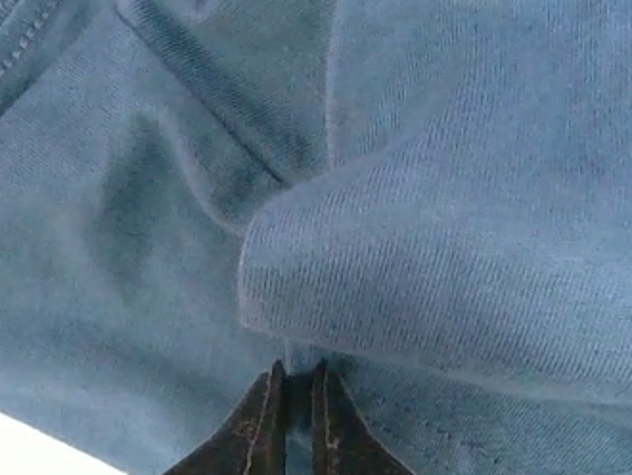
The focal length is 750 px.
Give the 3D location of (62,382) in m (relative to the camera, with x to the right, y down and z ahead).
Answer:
(-0.051, 0.029, 0.150)

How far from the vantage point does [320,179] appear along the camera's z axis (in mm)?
100

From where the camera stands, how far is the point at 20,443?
0.186 metres

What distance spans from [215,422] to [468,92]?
0.083 metres

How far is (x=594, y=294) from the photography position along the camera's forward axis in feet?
0.293

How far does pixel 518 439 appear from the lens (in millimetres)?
128

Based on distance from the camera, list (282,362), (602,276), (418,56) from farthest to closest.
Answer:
1. (282,362)
2. (418,56)
3. (602,276)

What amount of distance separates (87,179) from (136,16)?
28 mm

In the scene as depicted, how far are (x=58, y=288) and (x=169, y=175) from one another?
33mm

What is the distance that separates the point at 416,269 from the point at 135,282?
0.229 feet

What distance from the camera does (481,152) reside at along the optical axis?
0.322 ft

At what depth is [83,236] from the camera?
0.447ft

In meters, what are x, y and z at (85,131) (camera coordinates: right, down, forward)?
(-0.039, -0.018, 0.130)

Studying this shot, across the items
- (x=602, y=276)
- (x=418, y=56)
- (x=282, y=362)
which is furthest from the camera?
(x=282, y=362)

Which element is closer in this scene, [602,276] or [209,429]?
[602,276]

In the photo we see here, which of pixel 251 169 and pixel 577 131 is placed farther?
pixel 251 169

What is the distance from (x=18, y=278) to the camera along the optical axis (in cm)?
14.2

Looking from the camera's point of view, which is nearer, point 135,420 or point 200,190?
point 200,190

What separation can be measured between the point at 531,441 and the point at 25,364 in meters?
0.098

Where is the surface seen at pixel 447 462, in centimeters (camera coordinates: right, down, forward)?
(2.4, 4.1, 13.3)

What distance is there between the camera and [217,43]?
126 mm

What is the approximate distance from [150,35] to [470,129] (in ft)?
0.188

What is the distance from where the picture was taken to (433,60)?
11.1 centimetres
